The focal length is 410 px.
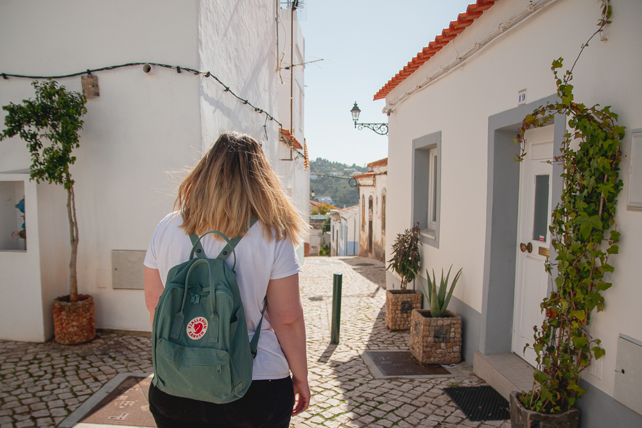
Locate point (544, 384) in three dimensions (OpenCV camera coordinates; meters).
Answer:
(1.49, 1.13, 2.73)

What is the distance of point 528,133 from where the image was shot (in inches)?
150

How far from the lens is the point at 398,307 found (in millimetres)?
5621

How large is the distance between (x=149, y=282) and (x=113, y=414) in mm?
2367

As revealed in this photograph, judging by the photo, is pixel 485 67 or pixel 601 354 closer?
pixel 601 354

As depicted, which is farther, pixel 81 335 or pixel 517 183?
pixel 81 335

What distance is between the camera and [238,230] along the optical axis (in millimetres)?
1484

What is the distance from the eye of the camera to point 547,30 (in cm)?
317

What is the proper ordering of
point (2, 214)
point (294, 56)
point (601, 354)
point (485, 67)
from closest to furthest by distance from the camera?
point (601, 354)
point (485, 67)
point (2, 214)
point (294, 56)

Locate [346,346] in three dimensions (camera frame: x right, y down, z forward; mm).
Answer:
(315, 1645, 5098)

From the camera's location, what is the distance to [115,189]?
495 cm

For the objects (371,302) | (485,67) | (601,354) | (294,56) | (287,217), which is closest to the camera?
(287,217)

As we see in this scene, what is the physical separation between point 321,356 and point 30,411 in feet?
9.05

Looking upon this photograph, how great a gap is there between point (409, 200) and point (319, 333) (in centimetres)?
256

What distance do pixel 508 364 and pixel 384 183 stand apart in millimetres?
11616

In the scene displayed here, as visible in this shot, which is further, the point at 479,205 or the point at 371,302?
the point at 371,302

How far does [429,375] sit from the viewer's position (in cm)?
416

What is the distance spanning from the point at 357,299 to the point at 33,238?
5166mm

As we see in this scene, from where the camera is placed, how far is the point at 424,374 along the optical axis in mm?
4195

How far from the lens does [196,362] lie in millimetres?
1346

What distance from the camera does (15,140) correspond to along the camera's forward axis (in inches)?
193

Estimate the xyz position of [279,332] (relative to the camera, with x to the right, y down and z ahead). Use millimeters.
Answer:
(-163, 464, 1611)

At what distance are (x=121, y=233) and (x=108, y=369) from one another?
161cm
